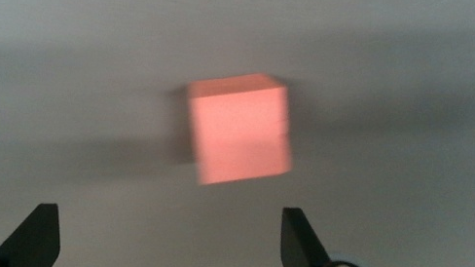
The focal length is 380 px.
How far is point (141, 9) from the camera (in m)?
0.29
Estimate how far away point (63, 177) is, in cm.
31.1
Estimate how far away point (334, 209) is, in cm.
32.2
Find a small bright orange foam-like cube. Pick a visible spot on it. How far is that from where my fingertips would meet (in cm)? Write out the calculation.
Where the fingertips would meet: pixel (171, 228), depth ≈ 16.4 cm
Small bright orange foam-like cube: pixel (237, 113), depth ≈ 25.2 cm
Forward = object depth − fingertip depth = 25.2 − 16.4 = 8.8 cm
Right of the fingertips ≈ 3.9 cm
Down from the fingertips ≈ -4.4 cm
Straight-line distance = √(forward² + right² + down²) = √(8.8² + 3.9² + (-4.4)²) = 10.6 cm
